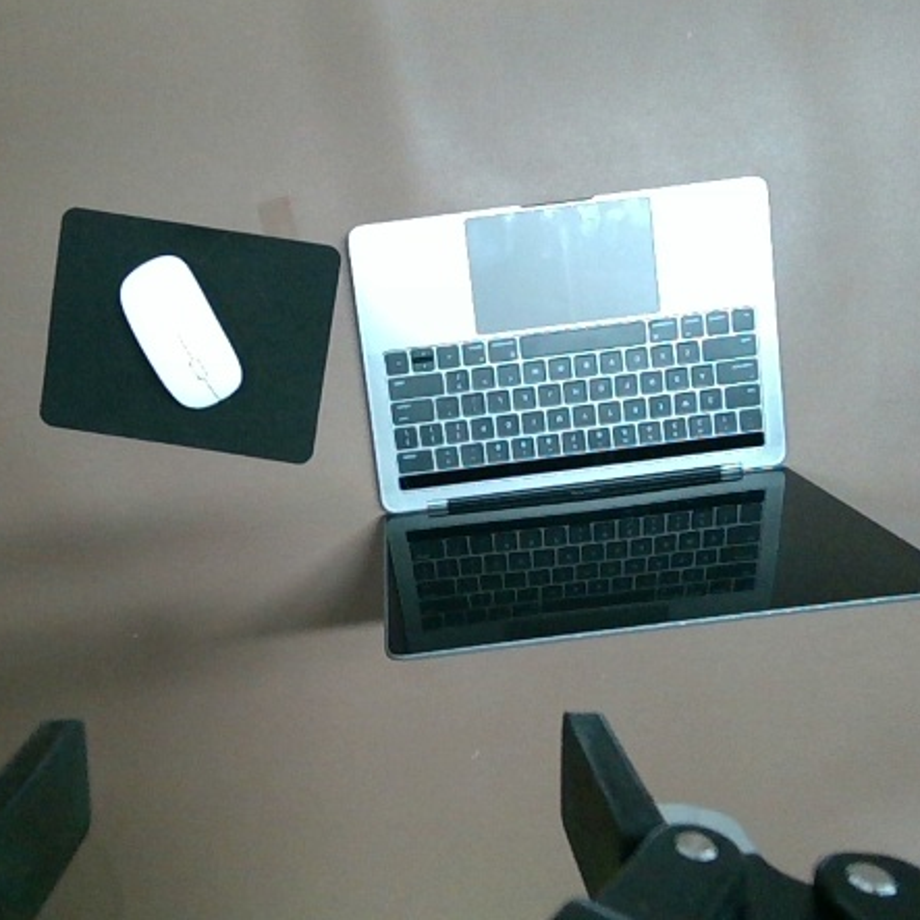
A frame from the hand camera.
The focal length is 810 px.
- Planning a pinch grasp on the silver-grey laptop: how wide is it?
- 21.1 cm
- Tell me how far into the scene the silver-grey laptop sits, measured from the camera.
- Close to 58.7 cm.
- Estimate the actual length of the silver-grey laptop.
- close to 30.1 cm
